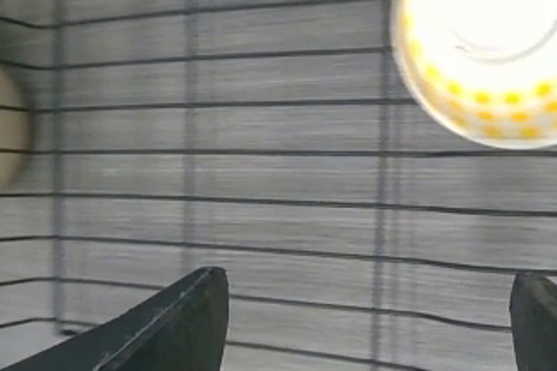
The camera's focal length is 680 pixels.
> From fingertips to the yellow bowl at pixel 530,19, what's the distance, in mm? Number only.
153
